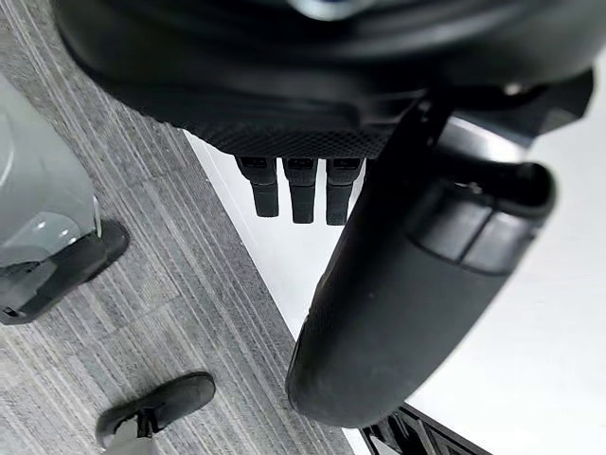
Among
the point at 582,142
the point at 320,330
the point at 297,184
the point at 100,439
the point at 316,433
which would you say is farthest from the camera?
the point at 316,433

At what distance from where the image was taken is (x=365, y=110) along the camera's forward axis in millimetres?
53

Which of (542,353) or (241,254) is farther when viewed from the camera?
(241,254)

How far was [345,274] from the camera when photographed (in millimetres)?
54

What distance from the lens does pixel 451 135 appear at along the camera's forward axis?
4.4 centimetres

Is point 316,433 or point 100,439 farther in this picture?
point 316,433

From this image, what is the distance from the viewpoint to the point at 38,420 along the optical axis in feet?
1.463

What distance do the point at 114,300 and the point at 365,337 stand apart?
580 millimetres

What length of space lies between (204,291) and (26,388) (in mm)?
307

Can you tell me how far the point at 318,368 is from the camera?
6.3cm

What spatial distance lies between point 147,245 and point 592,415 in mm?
596

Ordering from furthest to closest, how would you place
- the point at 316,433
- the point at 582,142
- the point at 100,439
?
the point at 316,433, the point at 100,439, the point at 582,142

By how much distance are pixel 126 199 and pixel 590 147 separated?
601 mm

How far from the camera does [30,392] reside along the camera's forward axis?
44.4 cm

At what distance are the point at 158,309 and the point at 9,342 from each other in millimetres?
217

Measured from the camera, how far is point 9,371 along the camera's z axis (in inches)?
17.07

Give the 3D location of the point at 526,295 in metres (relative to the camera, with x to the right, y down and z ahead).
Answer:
(0.105, 0.027, 0.142)

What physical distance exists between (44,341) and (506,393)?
635mm

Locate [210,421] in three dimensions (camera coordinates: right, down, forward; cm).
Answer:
(-20.7, 35.2, 54.9)

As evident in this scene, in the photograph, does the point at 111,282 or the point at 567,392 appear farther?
the point at 111,282

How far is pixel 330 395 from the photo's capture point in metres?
0.065

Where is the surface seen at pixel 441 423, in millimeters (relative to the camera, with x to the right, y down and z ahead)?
(122, 178, 276)

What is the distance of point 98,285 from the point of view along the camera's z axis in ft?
1.598
